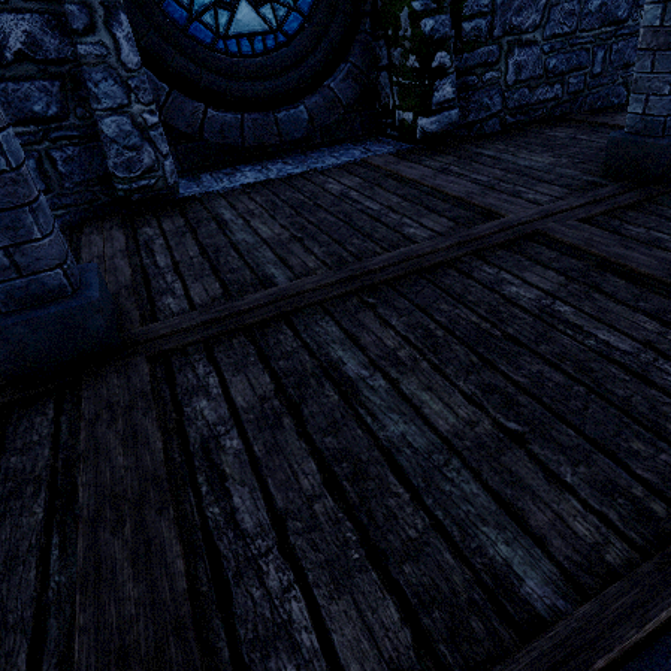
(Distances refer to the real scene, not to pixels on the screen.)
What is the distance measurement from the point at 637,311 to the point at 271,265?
7.64 ft

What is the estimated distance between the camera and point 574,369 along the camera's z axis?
2061 millimetres

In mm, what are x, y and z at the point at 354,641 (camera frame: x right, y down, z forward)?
(58, 827, 1295)

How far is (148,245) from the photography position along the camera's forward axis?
413cm

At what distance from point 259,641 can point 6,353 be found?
1.93 metres

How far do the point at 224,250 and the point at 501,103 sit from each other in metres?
4.45

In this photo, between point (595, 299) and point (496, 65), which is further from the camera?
point (496, 65)

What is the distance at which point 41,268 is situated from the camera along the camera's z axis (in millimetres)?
2424

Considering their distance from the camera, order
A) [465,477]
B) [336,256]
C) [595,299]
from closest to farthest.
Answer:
[465,477]
[595,299]
[336,256]

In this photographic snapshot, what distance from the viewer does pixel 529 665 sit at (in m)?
1.14

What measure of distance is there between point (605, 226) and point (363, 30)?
4.28m

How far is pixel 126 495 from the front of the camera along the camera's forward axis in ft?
6.01

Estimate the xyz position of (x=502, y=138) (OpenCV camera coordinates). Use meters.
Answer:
(2.13, -2.49, 5.85)

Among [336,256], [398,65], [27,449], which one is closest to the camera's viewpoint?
[27,449]

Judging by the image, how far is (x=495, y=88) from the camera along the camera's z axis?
5.94 meters

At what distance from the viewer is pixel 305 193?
15.9ft

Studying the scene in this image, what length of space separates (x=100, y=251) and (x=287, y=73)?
3447 mm

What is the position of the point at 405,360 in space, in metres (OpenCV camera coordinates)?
(0.35, 0.12, 2.31)

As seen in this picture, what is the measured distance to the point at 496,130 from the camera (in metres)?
6.22

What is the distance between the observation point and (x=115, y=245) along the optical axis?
163 inches

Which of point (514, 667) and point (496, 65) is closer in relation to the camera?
point (514, 667)

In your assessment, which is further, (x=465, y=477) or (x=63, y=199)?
(x=63, y=199)

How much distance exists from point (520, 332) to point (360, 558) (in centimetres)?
142
